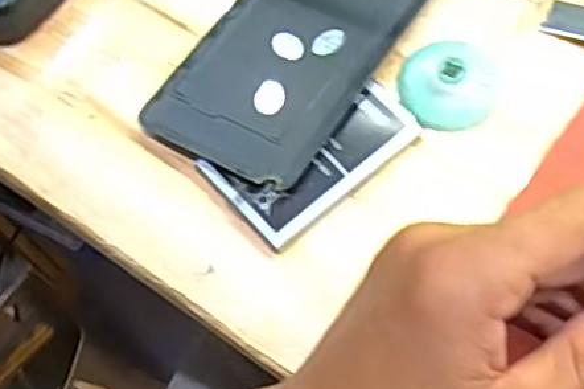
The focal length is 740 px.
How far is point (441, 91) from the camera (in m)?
0.306
